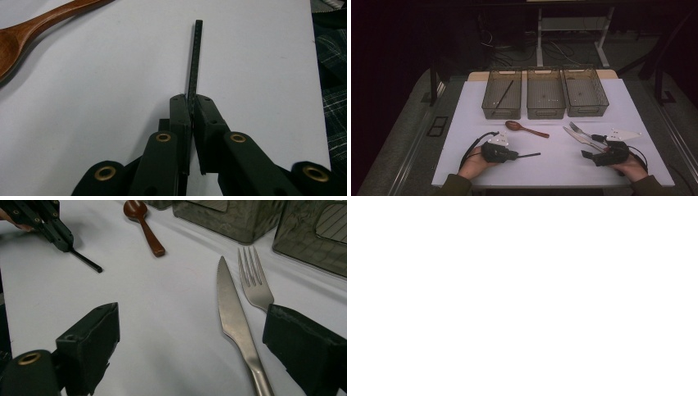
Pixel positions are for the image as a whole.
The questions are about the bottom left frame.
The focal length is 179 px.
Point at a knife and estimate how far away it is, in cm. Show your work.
Location: (235, 318)
Edges: (224, 334), (248, 325)
Apparent size = √((248 − 224)² + (334 − 325)²) = 26 px
Real size ≈ 2.1 cm
Distance = focal length × real size ÷ apparent size = 179 × 2.1 ÷ 26 = 14.5 cm
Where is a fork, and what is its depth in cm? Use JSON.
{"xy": [254, 284], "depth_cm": 17.8}
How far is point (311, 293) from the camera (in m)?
0.167
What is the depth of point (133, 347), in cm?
14.5
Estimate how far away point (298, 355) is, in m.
0.074
